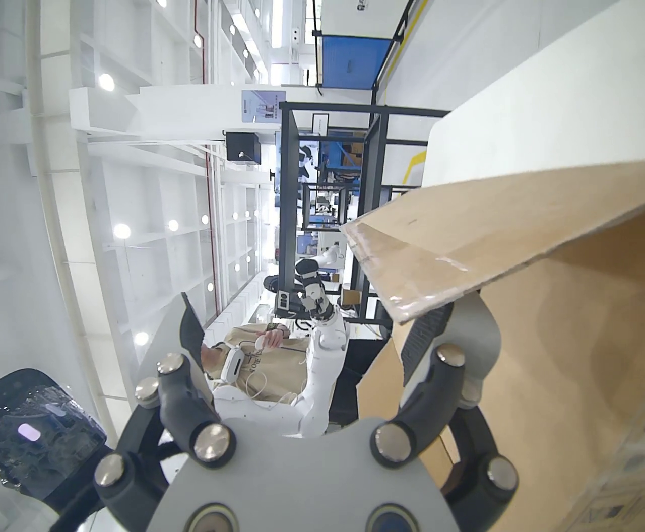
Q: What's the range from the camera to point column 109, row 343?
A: 3.04 m
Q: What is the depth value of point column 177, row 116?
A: 3.29 m
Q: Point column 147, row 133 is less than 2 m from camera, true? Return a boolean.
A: false
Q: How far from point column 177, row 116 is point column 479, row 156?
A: 4.11 m
